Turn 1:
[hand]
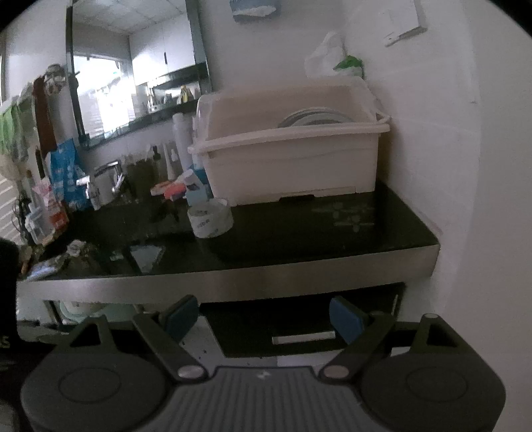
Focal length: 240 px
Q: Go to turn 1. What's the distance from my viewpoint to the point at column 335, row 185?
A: Roughly 491 millimeters
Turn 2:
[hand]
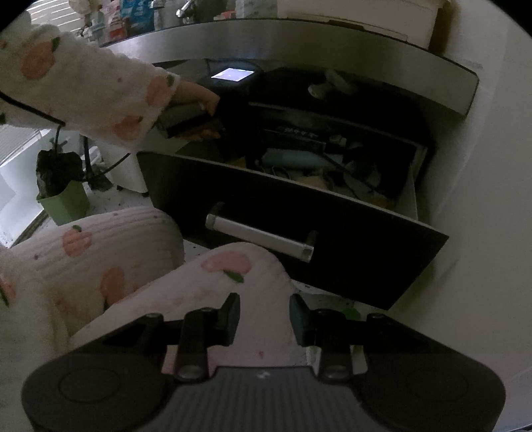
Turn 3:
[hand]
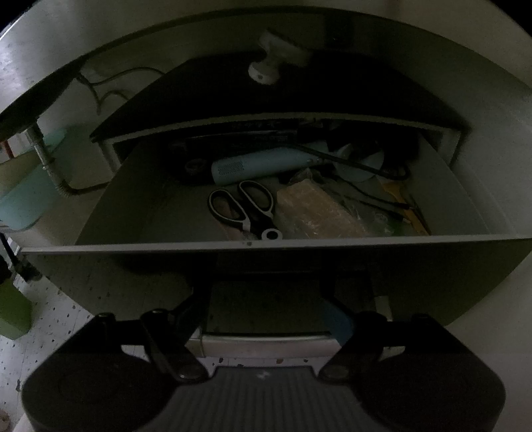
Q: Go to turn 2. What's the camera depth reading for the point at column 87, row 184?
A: Roughly 1177 millimeters
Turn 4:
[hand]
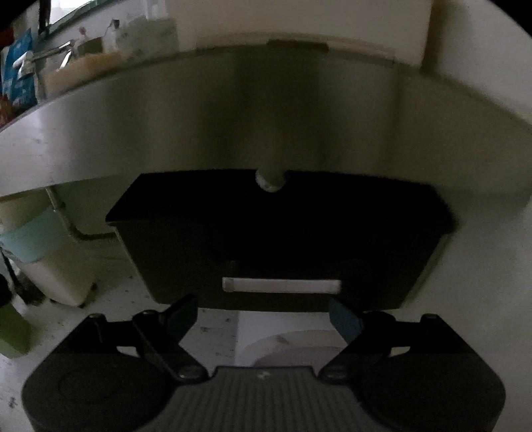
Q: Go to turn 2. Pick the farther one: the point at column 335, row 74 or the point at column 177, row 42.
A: The point at column 335, row 74
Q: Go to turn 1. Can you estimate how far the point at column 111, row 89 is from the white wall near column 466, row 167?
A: Roughly 1025 millimeters
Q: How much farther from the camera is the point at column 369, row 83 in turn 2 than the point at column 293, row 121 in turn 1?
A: 79 millimeters
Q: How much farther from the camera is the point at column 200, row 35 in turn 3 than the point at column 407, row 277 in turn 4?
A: 86 millimeters
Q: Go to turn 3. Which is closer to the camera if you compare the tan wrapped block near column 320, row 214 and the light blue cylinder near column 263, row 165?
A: The tan wrapped block
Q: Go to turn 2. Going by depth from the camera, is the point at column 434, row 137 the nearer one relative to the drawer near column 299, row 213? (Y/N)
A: N
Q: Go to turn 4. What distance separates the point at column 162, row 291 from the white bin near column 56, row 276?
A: Roughly 739 millimeters
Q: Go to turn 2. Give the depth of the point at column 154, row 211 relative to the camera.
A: Roughly 355 millimeters
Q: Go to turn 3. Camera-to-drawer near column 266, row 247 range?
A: Roughly 105 millimeters
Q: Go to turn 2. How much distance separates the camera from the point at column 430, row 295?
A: Roughly 282 millimeters
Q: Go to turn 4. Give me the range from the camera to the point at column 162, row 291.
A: Roughly 360 millimeters
